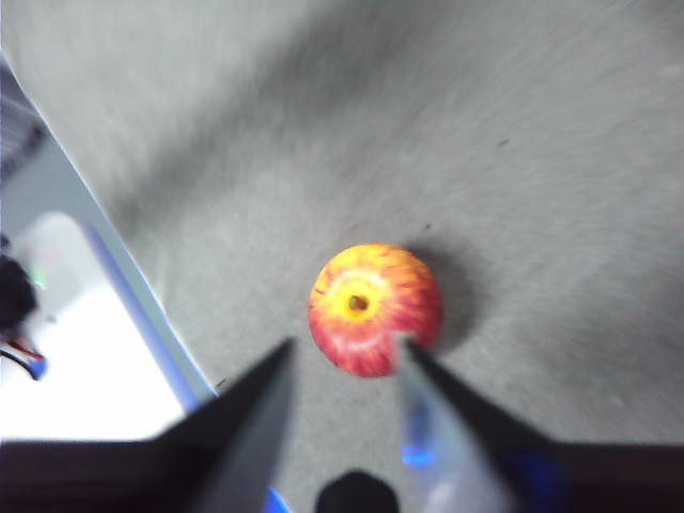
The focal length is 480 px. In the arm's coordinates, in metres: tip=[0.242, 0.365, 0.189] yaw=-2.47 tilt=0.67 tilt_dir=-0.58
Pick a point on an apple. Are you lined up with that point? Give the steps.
Apple: at (376, 293)
Spot straight below the gripper: (416, 368)
Offset right in the picture ≈ -0.012 m
Offset up in the picture ≈ 0.034 m
Picture right, in the arm's axes = (cos(yaw), sin(yaw)) = (cos(-2.47), sin(-2.47)) = (-0.783, -0.622)
Picture up, in the arm's axes = (-sin(yaw), cos(yaw)) = (0.622, -0.783)
Move = offset right · picture right + offset up · picture up = -0.012 · (-0.783, -0.622) + 0.034 · (0.622, -0.783) = (0.031, -0.019) m
Goal = tip + move = (0.242, 0.365) + (0.031, -0.019) = (0.273, 0.346) m
Length of the move = √(0.031² + (-0.019)²) = 0.036 m
Lined up (within 0.02 m)? 0.036 ≥ 0.02, so no
